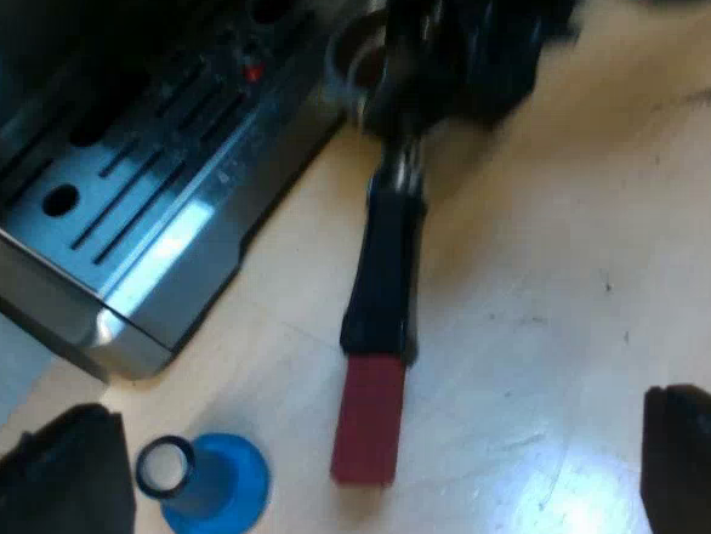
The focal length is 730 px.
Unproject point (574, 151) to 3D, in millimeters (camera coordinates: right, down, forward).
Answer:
(118, -62, 398)

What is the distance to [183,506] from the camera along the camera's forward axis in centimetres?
29.7

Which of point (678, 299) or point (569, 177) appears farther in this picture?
point (569, 177)

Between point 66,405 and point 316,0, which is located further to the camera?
point 316,0

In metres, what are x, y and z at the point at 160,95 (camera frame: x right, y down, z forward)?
(-0.100, -0.089, 0.386)

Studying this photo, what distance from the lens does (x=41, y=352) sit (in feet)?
1.098

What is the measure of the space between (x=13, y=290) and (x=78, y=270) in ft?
0.112

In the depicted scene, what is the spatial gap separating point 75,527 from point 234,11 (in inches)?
13.83

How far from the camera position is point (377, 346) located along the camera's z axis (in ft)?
0.893

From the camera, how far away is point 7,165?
1.242 feet

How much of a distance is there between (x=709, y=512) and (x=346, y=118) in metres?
0.354

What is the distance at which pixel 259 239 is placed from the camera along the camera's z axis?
1.323 feet

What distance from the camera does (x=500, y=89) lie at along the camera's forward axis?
20.9 cm

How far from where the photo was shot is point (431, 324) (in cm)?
36.7

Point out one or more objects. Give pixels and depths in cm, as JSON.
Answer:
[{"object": "blue tamper", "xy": [206, 487], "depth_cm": 29.8}, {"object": "espresso machine", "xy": [152, 209], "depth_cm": 35.4}, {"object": "metal holder", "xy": [381, 263], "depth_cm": 28.3}, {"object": "light wooden counter", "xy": [575, 293], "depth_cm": 36.3}]

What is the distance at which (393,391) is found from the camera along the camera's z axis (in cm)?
27.1

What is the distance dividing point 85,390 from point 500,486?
20.3 cm

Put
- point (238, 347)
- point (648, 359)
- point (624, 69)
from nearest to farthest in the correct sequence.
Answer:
point (648, 359) < point (238, 347) < point (624, 69)
